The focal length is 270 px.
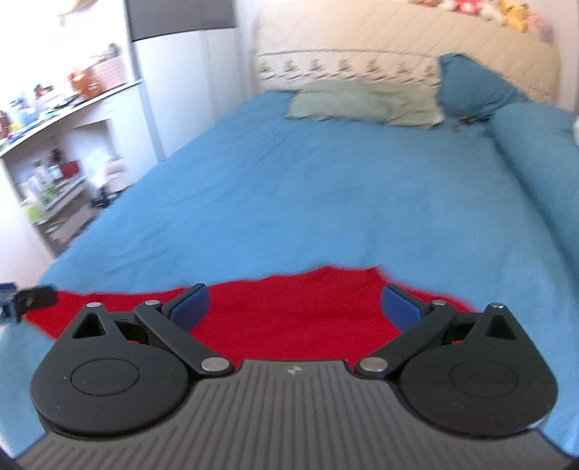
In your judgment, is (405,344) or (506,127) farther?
(506,127)

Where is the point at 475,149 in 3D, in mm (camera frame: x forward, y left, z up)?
(797, -660, 293)

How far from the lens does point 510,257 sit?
0.41 m

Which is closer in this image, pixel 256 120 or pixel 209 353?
pixel 209 353

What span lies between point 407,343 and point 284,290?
35.2 cm

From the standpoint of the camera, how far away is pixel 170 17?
76.0 centimetres

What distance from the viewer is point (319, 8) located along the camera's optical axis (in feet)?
3.29

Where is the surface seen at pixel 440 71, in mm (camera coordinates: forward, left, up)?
(983, -691, 751)

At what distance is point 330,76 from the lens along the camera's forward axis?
1.19 meters

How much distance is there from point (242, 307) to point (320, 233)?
210 mm

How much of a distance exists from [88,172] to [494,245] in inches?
56.19

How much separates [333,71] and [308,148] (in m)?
0.64

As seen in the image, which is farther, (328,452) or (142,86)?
(142,86)

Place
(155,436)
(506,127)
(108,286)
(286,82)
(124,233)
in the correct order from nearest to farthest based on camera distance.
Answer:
1. (155,436)
2. (108,286)
3. (124,233)
4. (506,127)
5. (286,82)

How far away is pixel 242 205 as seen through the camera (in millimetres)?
602

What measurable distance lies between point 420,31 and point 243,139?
996 mm

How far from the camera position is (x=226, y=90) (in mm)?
1267

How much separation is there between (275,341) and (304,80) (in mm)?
1290

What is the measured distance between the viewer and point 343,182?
0.66 meters

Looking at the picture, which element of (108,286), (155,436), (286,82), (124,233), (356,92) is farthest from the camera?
(286,82)

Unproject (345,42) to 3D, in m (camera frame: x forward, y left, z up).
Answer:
(1.069, -0.245, 0.914)

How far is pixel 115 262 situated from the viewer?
46.0 cm

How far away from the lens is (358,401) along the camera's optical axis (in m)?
0.05
